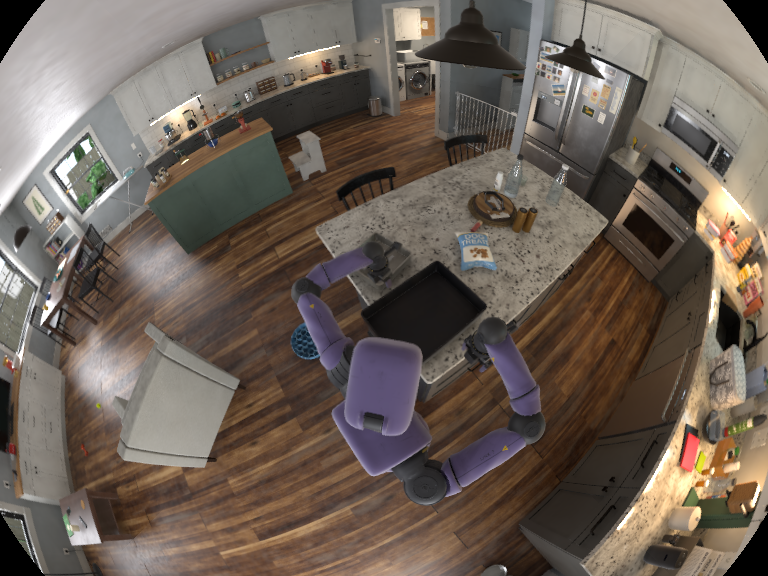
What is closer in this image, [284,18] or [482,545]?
[482,545]

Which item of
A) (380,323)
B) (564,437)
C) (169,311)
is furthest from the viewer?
(169,311)

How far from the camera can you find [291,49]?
9.930 ft

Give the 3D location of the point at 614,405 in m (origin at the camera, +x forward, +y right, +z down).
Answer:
(1.419, 1.825, 0.930)

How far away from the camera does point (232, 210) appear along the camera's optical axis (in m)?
2.734

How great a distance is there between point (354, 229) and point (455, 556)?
210.6cm

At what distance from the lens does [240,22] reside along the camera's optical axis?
92.19 inches

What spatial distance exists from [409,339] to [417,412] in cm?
93.5

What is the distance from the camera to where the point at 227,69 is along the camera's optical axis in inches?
113.79

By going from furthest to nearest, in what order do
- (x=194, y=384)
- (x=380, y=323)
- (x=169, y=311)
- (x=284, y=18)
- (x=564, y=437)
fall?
1. (x=284, y=18)
2. (x=169, y=311)
3. (x=564, y=437)
4. (x=194, y=384)
5. (x=380, y=323)

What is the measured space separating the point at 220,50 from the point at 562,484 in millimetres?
6401

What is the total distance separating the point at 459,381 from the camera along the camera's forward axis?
1.728 meters

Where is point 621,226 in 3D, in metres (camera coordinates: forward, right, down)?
(1.982, 2.493, -0.645)

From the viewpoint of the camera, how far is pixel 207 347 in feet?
6.579

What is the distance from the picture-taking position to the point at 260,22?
252.4 cm

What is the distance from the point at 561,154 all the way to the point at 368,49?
3854mm

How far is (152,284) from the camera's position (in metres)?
2.509

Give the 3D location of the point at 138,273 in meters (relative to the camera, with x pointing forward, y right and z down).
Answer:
(2.665, -3.473, -0.205)

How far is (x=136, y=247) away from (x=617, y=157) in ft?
21.360

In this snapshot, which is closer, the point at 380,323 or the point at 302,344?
the point at 380,323

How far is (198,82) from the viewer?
258.5cm

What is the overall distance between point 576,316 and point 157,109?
604.8 cm

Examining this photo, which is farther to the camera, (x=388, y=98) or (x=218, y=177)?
(x=388, y=98)
